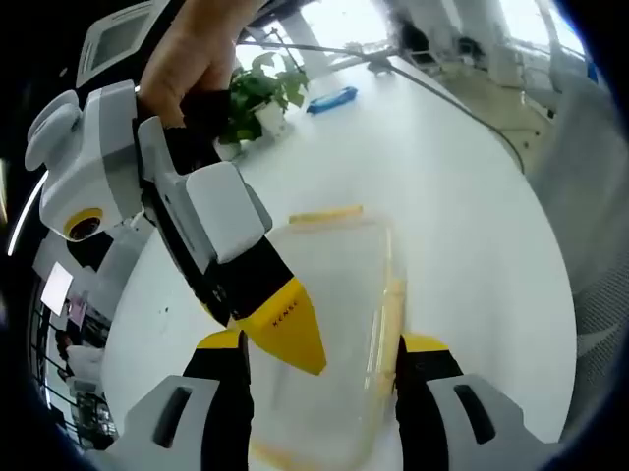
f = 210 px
Prompt: What distance separates the potted plant at x=257, y=93 from the camera?
Response: 46.4 cm

Prompt: Compared with the spot at x=210, y=89, is the round white table at x=432, y=167 farther from the camera? True or false?
Response: true

Prompt: Next: depth of the spot at x=467, y=101 minus depth of the spot at x=411, y=256.
Response: 146.4 cm

Prompt: I'd like the distance from the camera to the spot at x=211, y=80.
Response: 8.8 cm

Prompt: Can you see whether the spot at x=155, y=302 or the spot at x=364, y=352 is farther from the camera?
Response: the spot at x=155, y=302

Prompt: Determine the distance from the potted plant at x=257, y=93 to the round white table at x=432, y=167.
Response: 49.9 cm

Prompt: Depth reading at the spot at x=171, y=367?
Response: 21.9 cm

